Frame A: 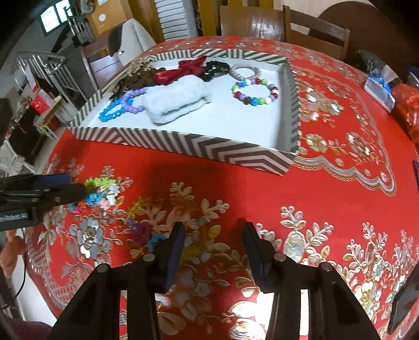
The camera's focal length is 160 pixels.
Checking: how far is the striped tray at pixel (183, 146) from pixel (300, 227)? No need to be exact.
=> Roughly 13cm
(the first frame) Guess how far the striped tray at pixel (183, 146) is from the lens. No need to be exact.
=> Roughly 15cm
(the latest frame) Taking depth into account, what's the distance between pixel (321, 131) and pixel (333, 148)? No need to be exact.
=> Roughly 3cm
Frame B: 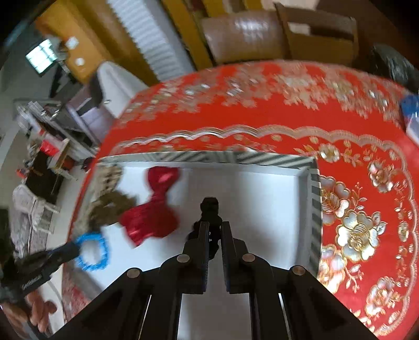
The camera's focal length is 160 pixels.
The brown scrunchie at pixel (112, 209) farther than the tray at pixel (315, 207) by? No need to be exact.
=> Roughly 8cm
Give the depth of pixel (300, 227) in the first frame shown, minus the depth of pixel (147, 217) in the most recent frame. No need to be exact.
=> -5cm
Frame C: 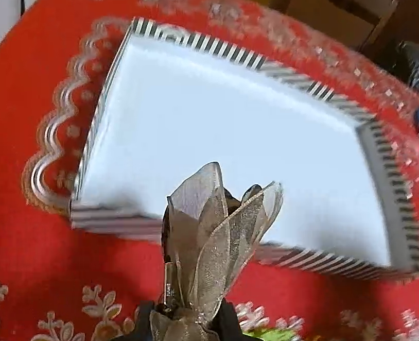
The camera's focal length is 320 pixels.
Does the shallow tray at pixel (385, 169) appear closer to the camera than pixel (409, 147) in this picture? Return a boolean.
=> True
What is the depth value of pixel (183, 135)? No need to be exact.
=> Roughly 27cm
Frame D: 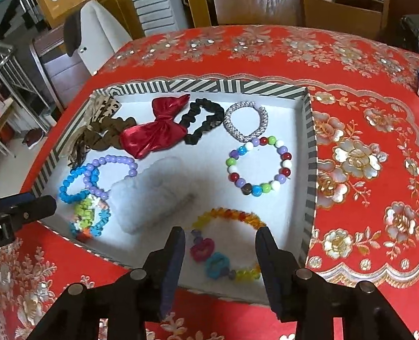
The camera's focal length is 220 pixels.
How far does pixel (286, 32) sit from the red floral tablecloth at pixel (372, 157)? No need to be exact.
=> Roughly 35cm
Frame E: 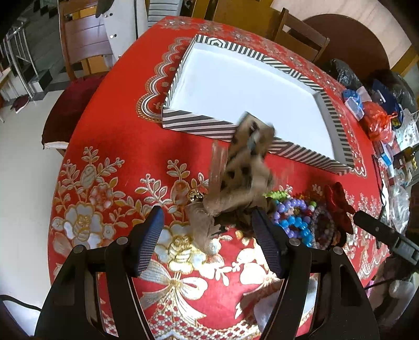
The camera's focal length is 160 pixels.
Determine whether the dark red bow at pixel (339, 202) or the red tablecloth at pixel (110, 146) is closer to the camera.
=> The red tablecloth
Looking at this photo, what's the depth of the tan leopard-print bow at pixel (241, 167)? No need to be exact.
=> Roughly 10cm
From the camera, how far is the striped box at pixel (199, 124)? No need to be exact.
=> Roughly 16cm
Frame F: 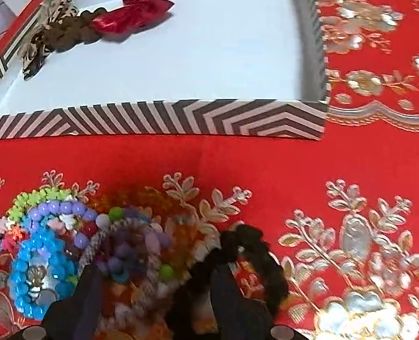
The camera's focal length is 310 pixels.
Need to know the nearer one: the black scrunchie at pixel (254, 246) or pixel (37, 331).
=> Pixel (37, 331)
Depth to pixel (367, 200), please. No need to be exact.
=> Roughly 17cm
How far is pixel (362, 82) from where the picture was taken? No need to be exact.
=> Roughly 21cm
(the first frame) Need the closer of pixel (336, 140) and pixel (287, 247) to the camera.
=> Pixel (287, 247)
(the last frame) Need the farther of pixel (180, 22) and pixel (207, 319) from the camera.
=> Pixel (180, 22)
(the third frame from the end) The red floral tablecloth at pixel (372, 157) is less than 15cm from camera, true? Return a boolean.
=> False
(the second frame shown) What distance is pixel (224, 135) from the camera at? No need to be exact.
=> Roughly 22cm
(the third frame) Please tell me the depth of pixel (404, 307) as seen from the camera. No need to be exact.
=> Roughly 27cm
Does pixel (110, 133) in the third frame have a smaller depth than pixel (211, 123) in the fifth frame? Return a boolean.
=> False
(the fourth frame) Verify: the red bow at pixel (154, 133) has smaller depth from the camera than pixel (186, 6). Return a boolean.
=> True
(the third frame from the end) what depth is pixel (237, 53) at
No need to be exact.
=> Roughly 35cm
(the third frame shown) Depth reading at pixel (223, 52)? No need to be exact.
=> Roughly 33cm
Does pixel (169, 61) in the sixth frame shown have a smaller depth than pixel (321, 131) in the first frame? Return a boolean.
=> False
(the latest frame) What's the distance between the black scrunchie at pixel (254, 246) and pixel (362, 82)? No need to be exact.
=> Roughly 15cm
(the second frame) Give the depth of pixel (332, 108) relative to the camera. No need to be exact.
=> Roughly 18cm
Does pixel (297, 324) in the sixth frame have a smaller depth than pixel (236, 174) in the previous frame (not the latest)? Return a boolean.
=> False
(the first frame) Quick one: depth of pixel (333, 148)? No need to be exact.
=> Roughly 15cm
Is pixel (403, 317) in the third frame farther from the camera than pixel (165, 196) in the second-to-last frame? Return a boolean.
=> True
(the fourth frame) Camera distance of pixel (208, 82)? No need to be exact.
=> Roughly 25cm
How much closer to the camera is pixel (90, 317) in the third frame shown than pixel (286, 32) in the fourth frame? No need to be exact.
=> 23cm
